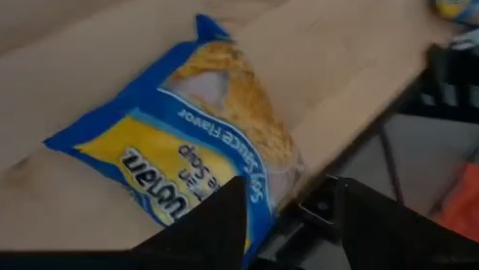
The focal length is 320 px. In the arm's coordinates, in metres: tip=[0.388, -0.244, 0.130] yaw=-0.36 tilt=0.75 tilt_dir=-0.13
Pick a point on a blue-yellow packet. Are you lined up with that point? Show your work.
Blue-yellow packet: pixel (186, 153)
Spot straight below the gripper: (177, 148)
Error right in the picture ≈ 0.004 m
Error up in the picture ≈ -0.003 m
Picture right, in the arm's axes = (cos(yaw), sin(yaw)) = (cos(-0.36), sin(-0.36)) = (0.936, -0.352)
Picture up, in the arm's axes = (-sin(yaw), cos(yaw)) = (0.352, 0.936)
Move = error right × picture right + error up × picture up = 0.004 × (0.936, -0.352) + (-0.003) × (0.352, 0.936) = (0.003, -0.004) m
Goal = tip + move = (0.388, -0.244) + (0.003, -0.004) = (0.391, -0.248) m
Length of the move = √(0.003² + (-0.004)²) = 0.005 m
Lined up (within 0.02 m)? 0.005 < 0.02, so yes
